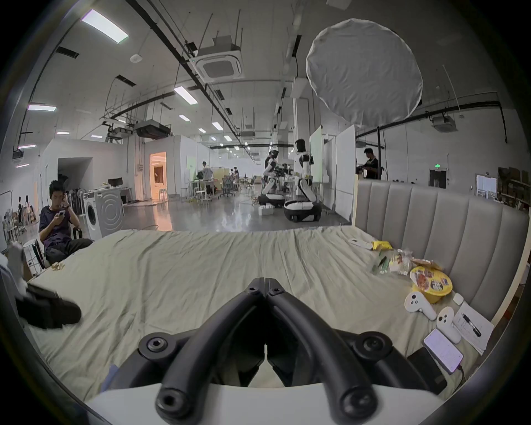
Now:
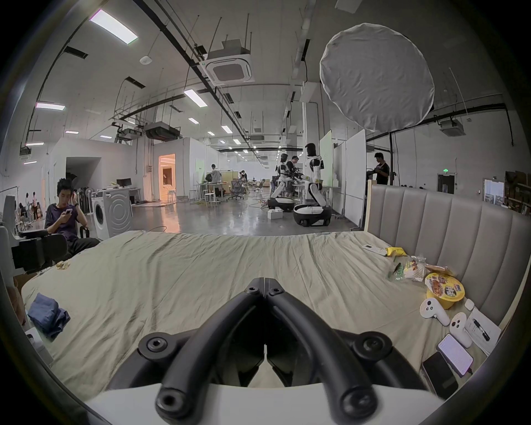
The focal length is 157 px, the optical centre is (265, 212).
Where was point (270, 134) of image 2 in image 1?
[262, 130]
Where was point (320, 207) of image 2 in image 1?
[310, 203]
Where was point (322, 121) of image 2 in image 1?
[313, 117]
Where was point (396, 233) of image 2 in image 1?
[382, 228]
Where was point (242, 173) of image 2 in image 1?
[234, 169]
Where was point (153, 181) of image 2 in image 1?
[145, 180]
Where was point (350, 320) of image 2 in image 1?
[331, 313]
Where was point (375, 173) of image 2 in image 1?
[365, 169]
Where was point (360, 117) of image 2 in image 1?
[347, 112]
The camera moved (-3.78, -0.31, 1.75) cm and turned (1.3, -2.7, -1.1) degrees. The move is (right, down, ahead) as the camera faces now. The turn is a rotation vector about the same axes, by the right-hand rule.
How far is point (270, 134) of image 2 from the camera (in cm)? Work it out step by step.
Same point in image 1: (262, 130)
Lens distortion: too large to triangulate
Depth by eye ≈ 736.2 cm
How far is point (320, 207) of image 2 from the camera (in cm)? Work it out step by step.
Same point in image 1: (310, 203)
Lens distortion: small
Corrected for the turn = (310, 203) rotated by (-1.3, 2.7, 1.1) degrees = (318, 207)
Shift in x = 318 − 320 = -2 px, too small to triangulate
Depth by eye ≈ 278.2 cm
